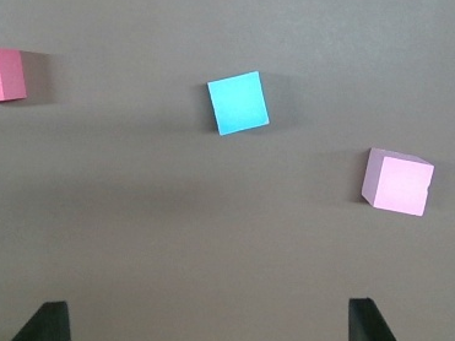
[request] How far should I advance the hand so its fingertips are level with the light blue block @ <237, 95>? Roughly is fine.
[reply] Around 38 centimetres.
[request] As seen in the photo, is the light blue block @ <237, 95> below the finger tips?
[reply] No.
